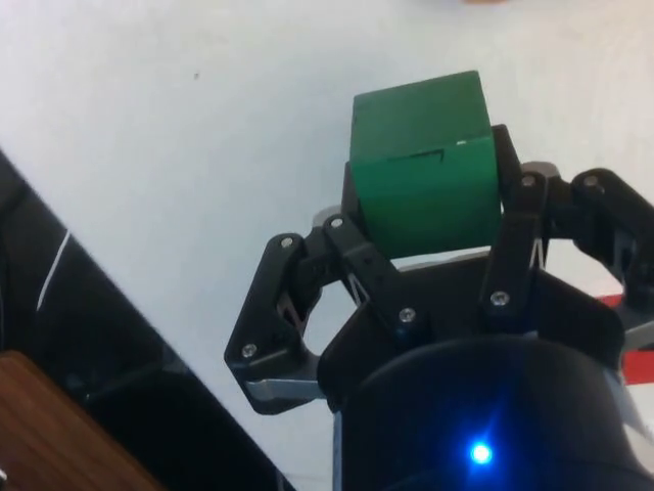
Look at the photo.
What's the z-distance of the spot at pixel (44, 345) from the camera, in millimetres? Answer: The depth is 1451 millimetres.
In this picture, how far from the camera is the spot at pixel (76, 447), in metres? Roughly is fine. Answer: Close to 0.76 metres.
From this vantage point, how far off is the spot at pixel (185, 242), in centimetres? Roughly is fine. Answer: Somewhere near 50 centimetres.
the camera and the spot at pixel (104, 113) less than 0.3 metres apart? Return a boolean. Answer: false
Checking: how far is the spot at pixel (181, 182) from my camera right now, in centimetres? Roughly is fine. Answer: Its depth is about 46 centimetres.
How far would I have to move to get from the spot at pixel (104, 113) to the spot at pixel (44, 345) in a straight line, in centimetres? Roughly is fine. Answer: About 118 centimetres.
